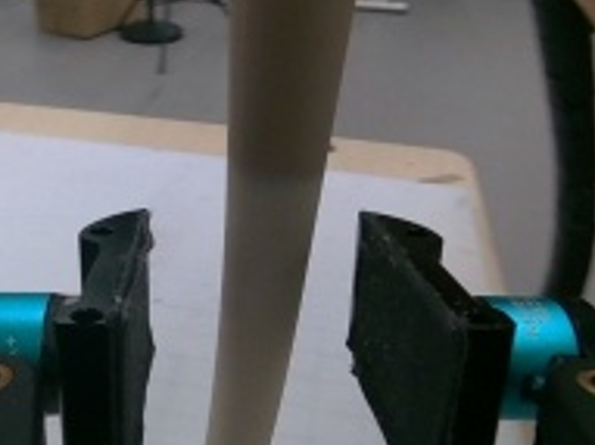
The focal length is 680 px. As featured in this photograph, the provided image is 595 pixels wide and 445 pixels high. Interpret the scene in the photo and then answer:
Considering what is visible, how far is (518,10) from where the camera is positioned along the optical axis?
3.591 m

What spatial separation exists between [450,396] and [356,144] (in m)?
0.555

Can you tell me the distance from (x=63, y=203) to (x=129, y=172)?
0.218 feet

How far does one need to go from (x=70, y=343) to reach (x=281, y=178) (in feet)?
0.108

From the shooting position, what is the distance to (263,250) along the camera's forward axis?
9.0 cm

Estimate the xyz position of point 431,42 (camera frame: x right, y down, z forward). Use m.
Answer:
(0.553, -0.769, 3.029)

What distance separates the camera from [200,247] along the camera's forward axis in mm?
444

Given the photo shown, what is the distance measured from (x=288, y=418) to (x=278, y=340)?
0.804 ft

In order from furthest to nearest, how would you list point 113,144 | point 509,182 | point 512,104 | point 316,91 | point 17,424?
point 512,104, point 509,182, point 113,144, point 316,91, point 17,424

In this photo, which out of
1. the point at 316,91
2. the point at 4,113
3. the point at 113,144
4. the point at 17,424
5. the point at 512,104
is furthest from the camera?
the point at 512,104

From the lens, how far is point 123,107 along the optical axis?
216.7 centimetres

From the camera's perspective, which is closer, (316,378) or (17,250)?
(316,378)

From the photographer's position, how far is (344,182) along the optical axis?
0.544 meters

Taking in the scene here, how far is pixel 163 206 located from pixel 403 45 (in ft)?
8.697

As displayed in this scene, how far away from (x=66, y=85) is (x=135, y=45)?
50.5cm

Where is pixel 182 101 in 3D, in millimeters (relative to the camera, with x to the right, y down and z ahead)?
(-392, -408, 2253)

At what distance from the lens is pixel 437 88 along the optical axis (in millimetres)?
2546

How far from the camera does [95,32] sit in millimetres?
2750

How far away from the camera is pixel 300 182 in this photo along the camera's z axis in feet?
0.286

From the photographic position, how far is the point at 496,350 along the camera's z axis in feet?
0.256

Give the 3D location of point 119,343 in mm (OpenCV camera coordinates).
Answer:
(-20, 14, 75)

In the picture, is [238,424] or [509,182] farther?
[509,182]
